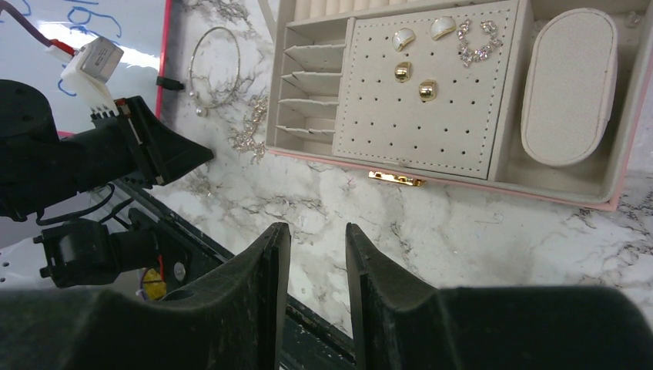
From the gripper's fingertips, is the oval cushion at (x=568, y=85) farther than 8.9 centimeters away in a straight line?
yes

Gripper to the right of the rhinestone earring?
no

